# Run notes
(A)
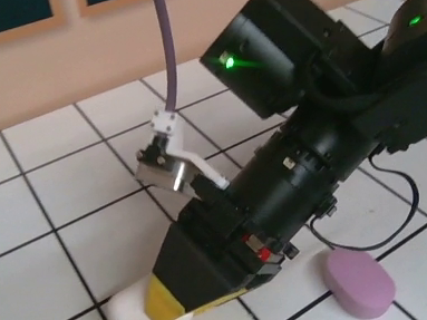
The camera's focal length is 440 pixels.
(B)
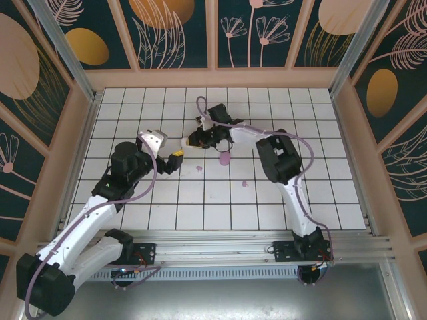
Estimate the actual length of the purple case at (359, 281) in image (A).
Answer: Around 62 mm
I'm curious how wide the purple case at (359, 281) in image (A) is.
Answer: Around 44 mm
